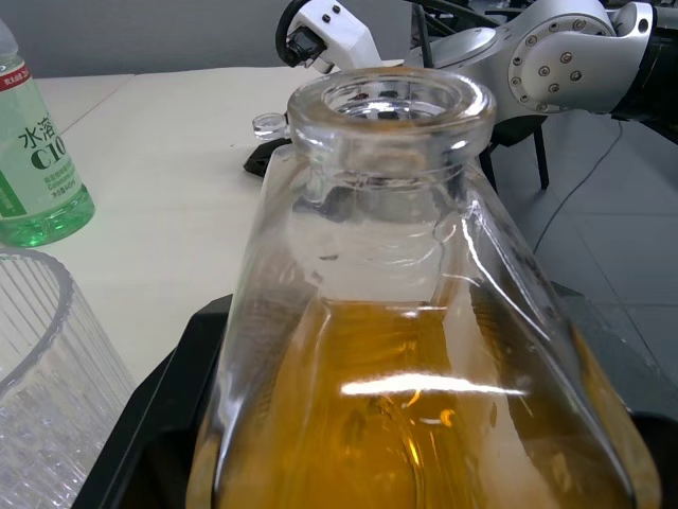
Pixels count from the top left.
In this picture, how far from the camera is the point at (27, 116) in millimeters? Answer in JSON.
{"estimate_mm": 246}
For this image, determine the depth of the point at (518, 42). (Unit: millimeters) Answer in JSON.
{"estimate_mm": 228}
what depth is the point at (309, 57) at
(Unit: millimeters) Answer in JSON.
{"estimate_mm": 284}
